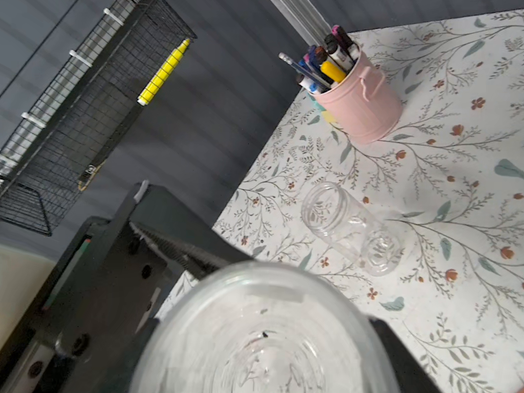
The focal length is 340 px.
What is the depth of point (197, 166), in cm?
74.1
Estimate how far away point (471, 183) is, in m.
0.372
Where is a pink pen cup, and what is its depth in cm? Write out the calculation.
Location: (363, 104)
Edge pixels: (340, 123), (386, 82)
Apparent size = √((386 - 340)² + (123 - 82)²) = 62 px
Real size ≈ 8.2 cm
Depth = focal length × real size / apparent size = 340 × 8.2 / 62 = 45.0 cm
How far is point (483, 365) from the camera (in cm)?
28.3
